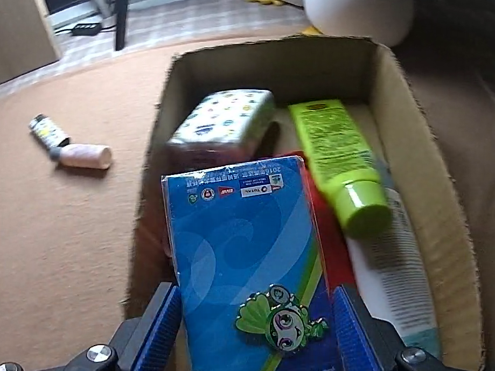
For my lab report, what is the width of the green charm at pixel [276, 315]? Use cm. Approximately 1.9 centimeters.
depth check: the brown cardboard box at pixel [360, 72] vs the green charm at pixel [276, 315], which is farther The brown cardboard box sits farther back.
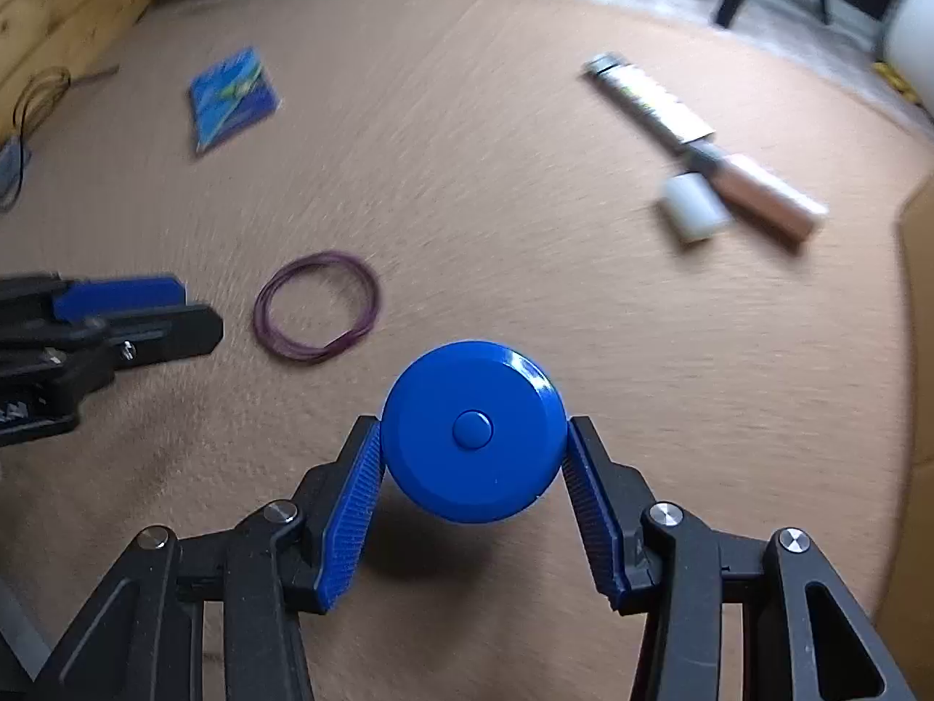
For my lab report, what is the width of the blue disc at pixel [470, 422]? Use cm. Approximately 4.8 centimeters.
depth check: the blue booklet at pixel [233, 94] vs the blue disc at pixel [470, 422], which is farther The blue booklet sits farther back.
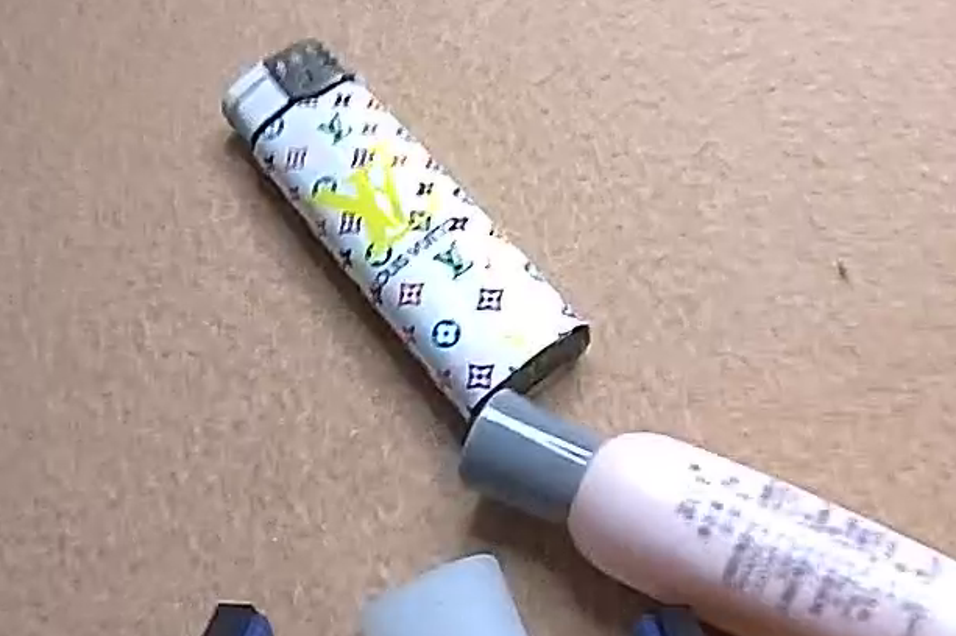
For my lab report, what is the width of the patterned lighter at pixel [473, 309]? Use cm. Approximately 2.3 centimeters.
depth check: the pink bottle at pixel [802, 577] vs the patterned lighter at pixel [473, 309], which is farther The patterned lighter sits farther back.
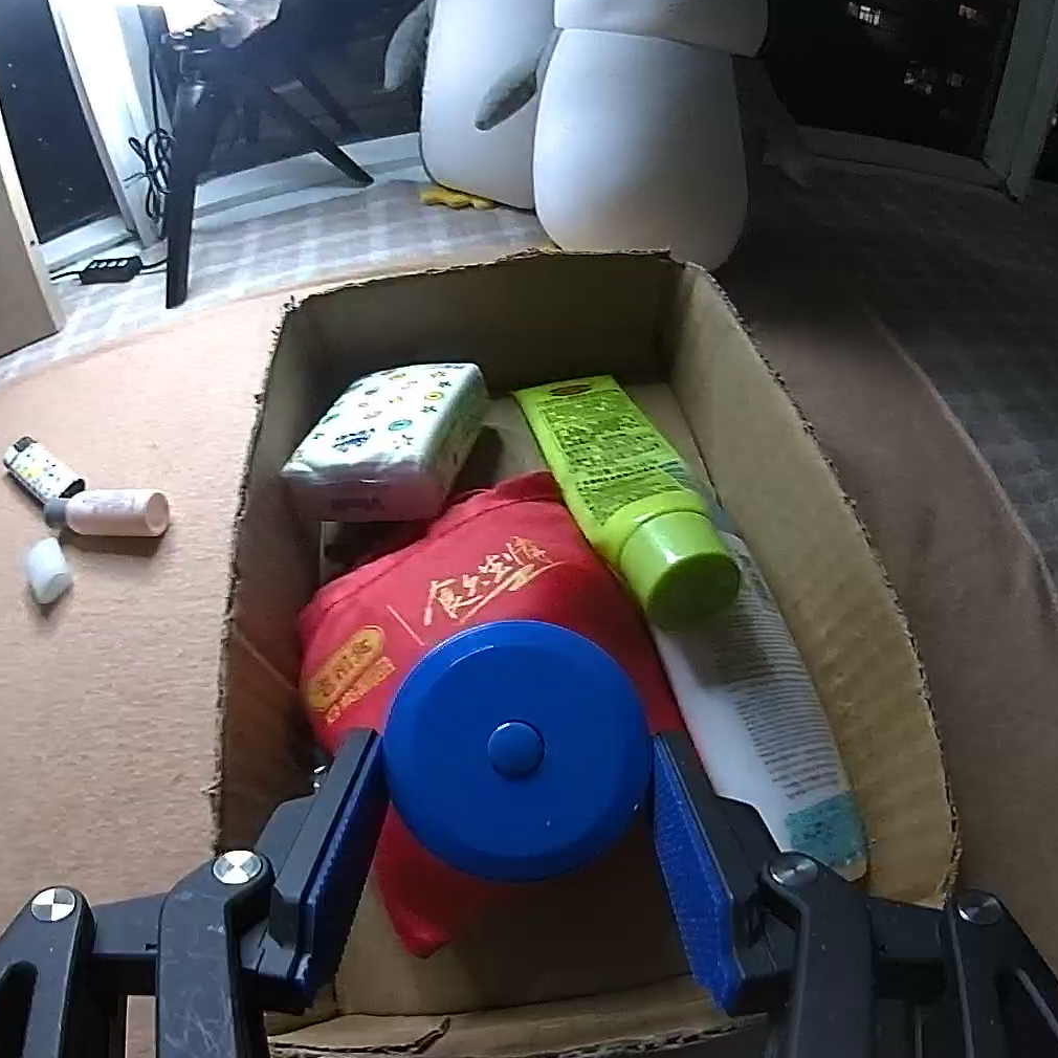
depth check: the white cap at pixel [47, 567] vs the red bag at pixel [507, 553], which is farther The white cap sits farther back.
